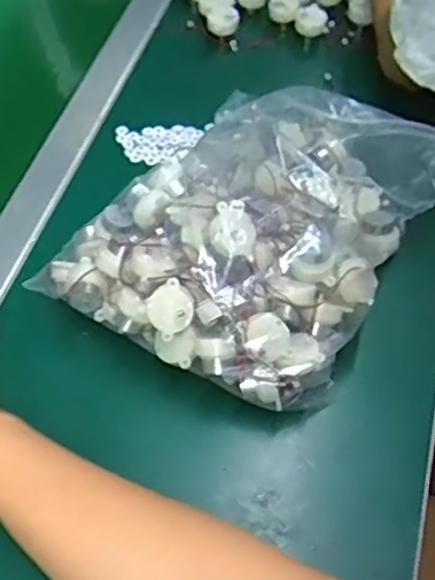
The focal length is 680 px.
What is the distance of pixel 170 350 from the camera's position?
0.477 metres

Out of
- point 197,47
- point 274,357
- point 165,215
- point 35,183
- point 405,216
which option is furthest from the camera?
point 197,47

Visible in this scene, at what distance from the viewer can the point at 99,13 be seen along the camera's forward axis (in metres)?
0.915

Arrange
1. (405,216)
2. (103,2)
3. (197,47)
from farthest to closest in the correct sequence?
(103,2)
(197,47)
(405,216)

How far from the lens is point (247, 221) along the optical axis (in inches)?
18.00

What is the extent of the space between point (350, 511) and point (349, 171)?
0.298 metres

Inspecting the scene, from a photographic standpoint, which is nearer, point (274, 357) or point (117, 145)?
point (274, 357)

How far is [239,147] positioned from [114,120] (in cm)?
14.2

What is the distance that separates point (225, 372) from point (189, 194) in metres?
0.140

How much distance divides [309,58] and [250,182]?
0.818ft

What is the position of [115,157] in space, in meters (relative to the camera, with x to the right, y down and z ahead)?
(-0.095, -0.122, 0.639)

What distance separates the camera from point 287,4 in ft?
2.419

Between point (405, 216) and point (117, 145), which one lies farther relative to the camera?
point (117, 145)

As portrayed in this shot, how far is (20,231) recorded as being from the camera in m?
0.593

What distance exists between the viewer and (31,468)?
40.3 centimetres

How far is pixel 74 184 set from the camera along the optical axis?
2.034 feet

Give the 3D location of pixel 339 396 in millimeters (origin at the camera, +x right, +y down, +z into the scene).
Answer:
(90, 79, 504)

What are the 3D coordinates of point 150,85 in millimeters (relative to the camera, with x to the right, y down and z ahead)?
(-67, -203, 692)

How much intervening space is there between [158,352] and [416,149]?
0.273 m

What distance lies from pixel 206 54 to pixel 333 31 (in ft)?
0.479

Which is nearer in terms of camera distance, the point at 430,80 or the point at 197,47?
the point at 430,80

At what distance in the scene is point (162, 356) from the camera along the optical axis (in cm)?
48.0

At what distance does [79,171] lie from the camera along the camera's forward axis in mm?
628
